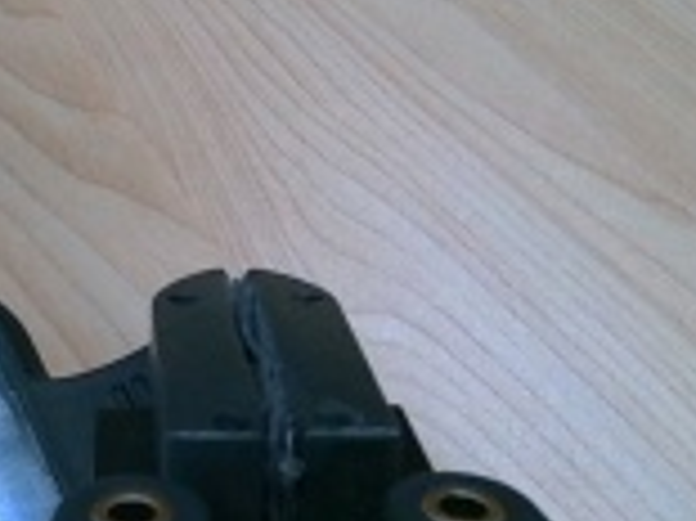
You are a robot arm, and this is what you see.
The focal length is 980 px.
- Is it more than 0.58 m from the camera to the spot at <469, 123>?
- no
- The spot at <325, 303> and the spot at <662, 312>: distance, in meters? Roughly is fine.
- 0.14 m
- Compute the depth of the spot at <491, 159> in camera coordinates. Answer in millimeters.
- 258 mm
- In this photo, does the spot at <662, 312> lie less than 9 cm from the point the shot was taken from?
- no
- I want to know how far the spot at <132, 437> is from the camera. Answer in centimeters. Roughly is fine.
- 9 cm
